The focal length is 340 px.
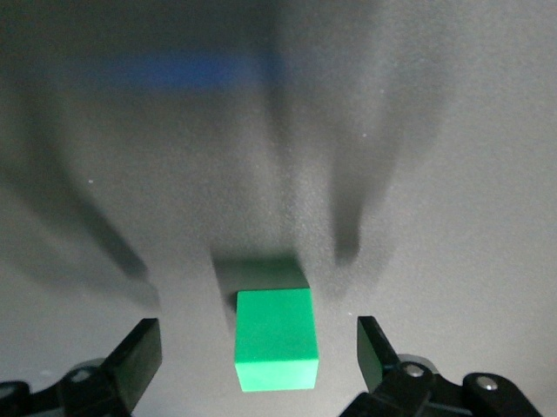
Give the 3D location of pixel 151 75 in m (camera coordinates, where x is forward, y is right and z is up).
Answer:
(0.088, -0.034, 0.036)

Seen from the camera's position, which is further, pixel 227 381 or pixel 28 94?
pixel 227 381

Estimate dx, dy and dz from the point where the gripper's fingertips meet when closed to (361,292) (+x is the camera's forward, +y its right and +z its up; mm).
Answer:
(1, 50, 23)

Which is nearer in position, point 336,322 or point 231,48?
point 231,48

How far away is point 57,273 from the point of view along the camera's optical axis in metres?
0.14

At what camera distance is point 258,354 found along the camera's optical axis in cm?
13.9

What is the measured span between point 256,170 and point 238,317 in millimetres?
74

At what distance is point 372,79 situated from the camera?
0.295ft

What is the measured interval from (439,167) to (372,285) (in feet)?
0.23

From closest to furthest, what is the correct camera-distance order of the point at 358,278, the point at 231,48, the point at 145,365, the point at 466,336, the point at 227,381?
the point at 231,48, the point at 145,365, the point at 358,278, the point at 466,336, the point at 227,381

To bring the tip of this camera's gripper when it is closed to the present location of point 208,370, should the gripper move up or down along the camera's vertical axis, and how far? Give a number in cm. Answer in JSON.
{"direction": "down", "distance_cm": 4.5}

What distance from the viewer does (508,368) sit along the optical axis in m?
0.25

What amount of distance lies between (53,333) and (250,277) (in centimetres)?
11.8

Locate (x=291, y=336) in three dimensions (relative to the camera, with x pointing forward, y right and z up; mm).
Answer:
(144, 5, -53)

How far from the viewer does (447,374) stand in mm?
253

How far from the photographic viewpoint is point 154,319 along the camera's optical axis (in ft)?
0.48

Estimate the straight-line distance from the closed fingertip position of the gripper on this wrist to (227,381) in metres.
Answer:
0.10

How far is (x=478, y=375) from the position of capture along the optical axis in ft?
0.33

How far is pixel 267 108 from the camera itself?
9.5 cm

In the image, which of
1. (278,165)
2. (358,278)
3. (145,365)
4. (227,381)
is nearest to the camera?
(278,165)

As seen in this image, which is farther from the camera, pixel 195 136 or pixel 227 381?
pixel 227 381

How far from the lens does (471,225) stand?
134mm

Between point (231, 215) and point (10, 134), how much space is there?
0.07 m

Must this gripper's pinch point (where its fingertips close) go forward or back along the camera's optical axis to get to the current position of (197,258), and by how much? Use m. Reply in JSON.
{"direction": "back", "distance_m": 0.023}

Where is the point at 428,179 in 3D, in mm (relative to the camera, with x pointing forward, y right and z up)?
(116, 51, 11)

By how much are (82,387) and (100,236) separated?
0.176 ft

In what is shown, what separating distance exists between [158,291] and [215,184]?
73 mm
